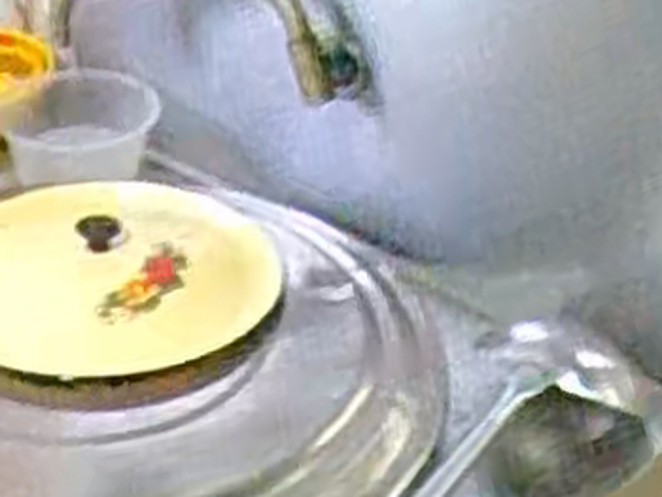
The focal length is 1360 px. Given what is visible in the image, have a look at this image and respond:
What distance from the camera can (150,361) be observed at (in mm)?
874

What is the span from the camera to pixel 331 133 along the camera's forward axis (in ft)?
3.668

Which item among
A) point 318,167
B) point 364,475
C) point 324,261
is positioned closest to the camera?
point 364,475

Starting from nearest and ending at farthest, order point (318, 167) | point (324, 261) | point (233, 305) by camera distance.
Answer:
point (233, 305) → point (324, 261) → point (318, 167)

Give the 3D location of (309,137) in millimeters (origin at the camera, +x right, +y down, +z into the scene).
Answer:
(-18, -93, 1132)

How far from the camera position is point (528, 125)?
113.5 cm

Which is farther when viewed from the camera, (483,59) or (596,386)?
(483,59)

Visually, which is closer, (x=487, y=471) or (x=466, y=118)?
(x=487, y=471)

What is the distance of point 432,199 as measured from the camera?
1144mm

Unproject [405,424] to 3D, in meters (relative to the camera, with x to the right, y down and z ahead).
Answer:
(0.048, 0.113, 0.889)

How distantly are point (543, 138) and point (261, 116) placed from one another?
0.232 meters

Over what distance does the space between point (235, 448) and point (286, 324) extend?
0.456ft

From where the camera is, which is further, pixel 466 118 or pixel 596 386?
pixel 466 118

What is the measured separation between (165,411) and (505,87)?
1.379 ft

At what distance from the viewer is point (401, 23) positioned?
3.392ft

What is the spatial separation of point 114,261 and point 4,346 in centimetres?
10.4

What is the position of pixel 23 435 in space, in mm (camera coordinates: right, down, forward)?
(-190, 116, 834)

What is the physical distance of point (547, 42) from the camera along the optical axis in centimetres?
108.5

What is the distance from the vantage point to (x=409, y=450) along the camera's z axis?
86.4cm

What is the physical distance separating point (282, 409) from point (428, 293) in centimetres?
25.1

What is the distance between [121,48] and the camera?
3.799 feet

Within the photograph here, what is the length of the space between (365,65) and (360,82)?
0.020 meters

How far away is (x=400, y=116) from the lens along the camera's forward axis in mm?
1096
